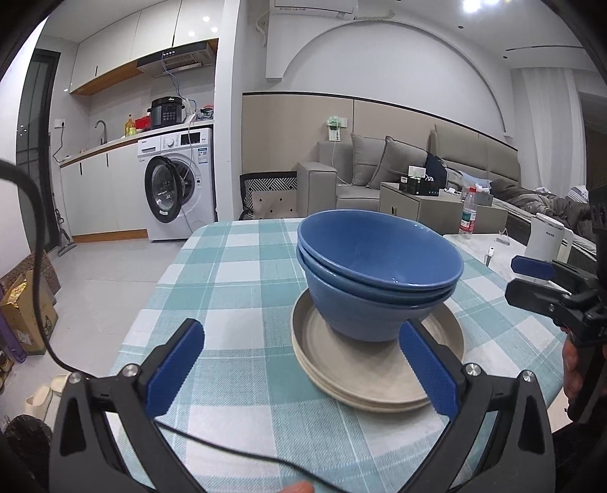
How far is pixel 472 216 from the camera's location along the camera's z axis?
0.794 m

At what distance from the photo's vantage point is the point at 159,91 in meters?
1.577

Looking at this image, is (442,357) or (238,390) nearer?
(442,357)

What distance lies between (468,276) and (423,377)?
423 millimetres

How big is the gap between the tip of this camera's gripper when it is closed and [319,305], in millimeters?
80

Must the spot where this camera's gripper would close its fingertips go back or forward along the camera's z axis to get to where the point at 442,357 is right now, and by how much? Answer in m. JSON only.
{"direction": "back", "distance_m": 0.057}

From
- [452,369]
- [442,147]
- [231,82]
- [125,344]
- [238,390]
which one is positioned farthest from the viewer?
[442,147]

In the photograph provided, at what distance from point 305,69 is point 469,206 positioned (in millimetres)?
1909

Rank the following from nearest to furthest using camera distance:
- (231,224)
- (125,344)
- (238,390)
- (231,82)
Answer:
(238,390) → (125,344) → (231,224) → (231,82)

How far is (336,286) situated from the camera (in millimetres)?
168

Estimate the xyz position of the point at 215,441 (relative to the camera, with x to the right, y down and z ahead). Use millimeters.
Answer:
(-72, 158, 136)

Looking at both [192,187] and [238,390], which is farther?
[192,187]

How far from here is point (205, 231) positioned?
0.583m

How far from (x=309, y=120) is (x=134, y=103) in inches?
73.53

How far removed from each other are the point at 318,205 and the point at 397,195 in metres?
0.544

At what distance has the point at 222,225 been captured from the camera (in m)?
0.634

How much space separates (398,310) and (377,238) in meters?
0.145

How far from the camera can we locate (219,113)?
53.01 inches

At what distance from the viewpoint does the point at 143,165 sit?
4.432 feet

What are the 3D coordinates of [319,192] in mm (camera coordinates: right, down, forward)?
(112, -372, 1429)

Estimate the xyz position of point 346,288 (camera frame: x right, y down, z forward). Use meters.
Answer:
(0.032, 0.026, 0.162)

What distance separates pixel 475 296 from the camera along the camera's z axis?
324mm

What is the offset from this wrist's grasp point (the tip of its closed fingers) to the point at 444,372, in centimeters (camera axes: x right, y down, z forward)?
(5.3, 1.0, -6.5)

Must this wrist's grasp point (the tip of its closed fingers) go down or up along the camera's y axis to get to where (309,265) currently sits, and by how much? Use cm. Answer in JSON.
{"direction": "up", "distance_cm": 2.4}

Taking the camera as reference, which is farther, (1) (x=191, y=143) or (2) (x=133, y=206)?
(2) (x=133, y=206)

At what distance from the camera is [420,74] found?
175.1 cm

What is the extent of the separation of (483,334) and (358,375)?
0.211 meters
